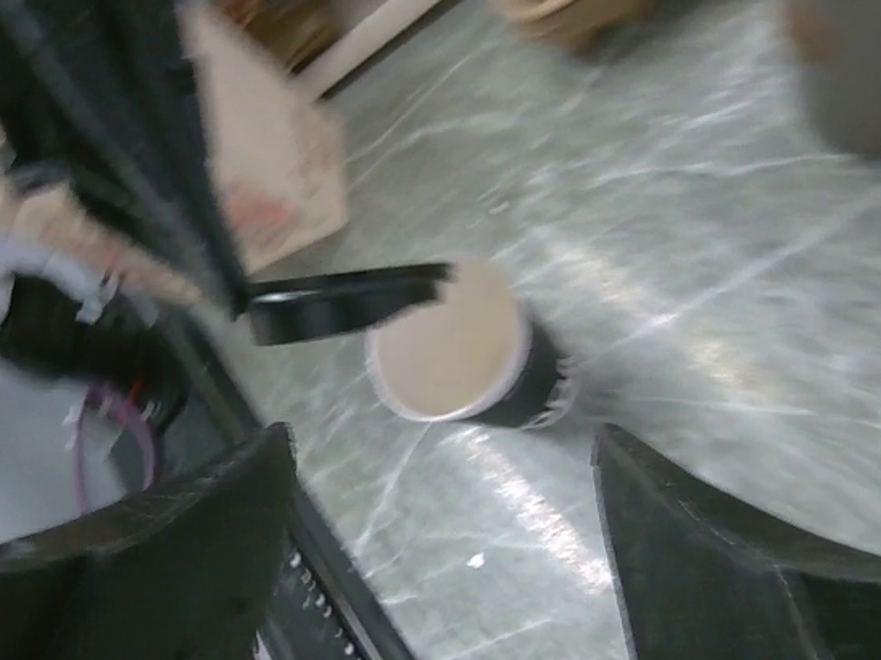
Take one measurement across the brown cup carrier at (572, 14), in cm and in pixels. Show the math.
True span ≈ 9.9 cm
Edge pixels: (503, 14), (645, 14)
Span in the image = 645 - 503 = 142 px
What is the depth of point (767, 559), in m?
0.071
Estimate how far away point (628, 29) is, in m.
0.443
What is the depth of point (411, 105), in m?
0.539
